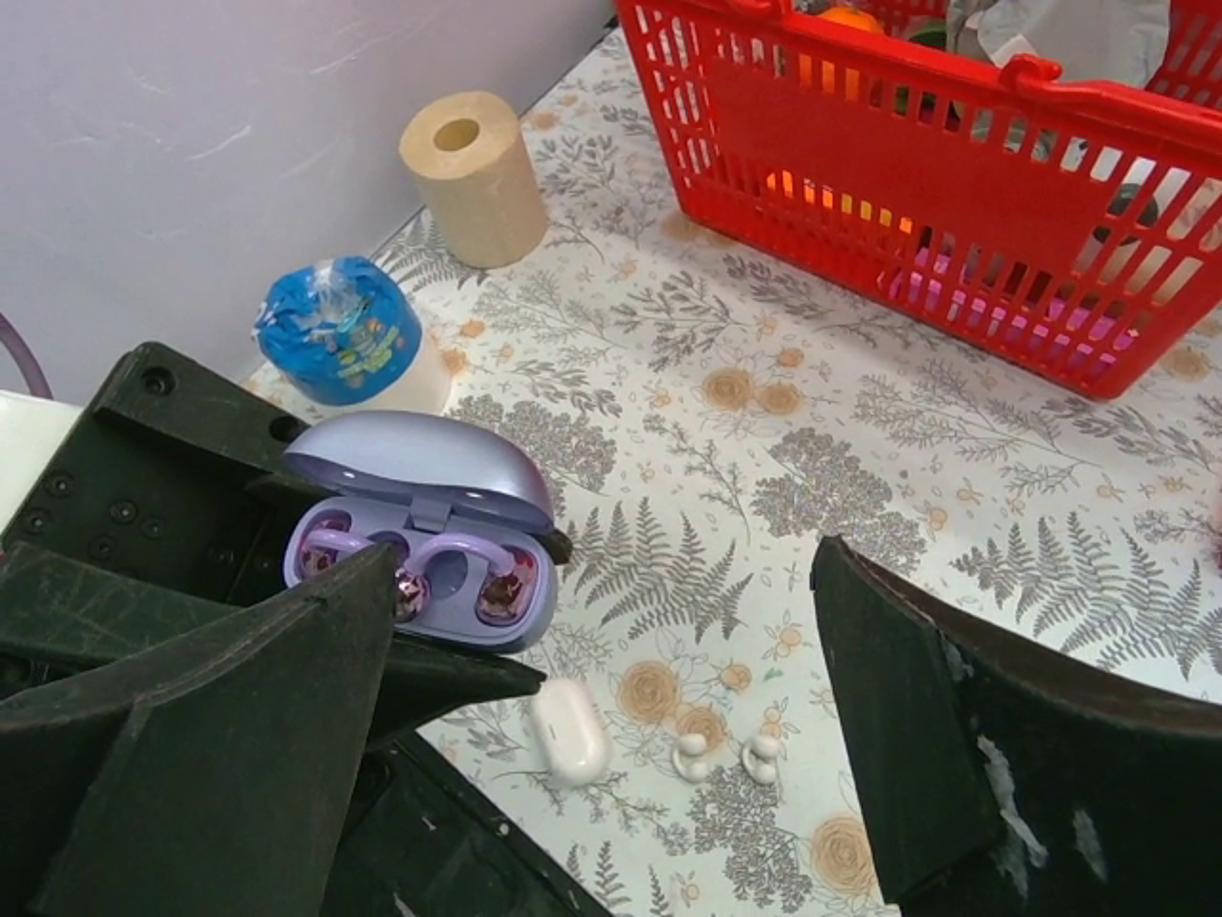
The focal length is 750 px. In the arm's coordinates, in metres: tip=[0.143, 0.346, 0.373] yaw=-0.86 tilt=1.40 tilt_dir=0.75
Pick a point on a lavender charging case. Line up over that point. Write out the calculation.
Lavender charging case: at (417, 476)
Where the gripper would land: (727, 787)
Gap right in the image ≈ -0.037 m
Gap up in the image ≈ 0.018 m
Image right, in the arm's axes = (cos(yaw), sin(yaw)) = (cos(-0.86), sin(-0.86)) = (0.652, -0.758)
Image up, in the arm's axes = (-sin(yaw), cos(yaw)) = (0.758, 0.652)
Move = gap right × image right + gap up × image up = -0.037 × (0.652, -0.758) + 0.018 × (0.758, 0.652) = (-0.010, 0.040) m
Goal = tip + move = (0.143, 0.346) + (-0.010, 0.040) = (0.133, 0.386) m
Length of the move = √((-0.010)² + 0.040²) = 0.041 m
Lined up already (within 0.02 m)? 0.041 ≥ 0.02, so no
